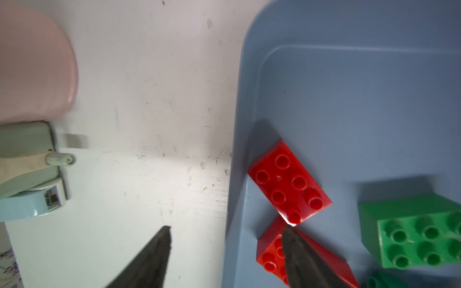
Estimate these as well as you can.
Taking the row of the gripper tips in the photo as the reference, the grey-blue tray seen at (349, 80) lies above it.
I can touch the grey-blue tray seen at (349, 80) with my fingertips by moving 0.08 meters to the right, 0.07 meters up and 0.05 meters forward.
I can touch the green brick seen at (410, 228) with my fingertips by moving 0.11 meters to the right, 0.00 meters up and 0.00 meters forward.
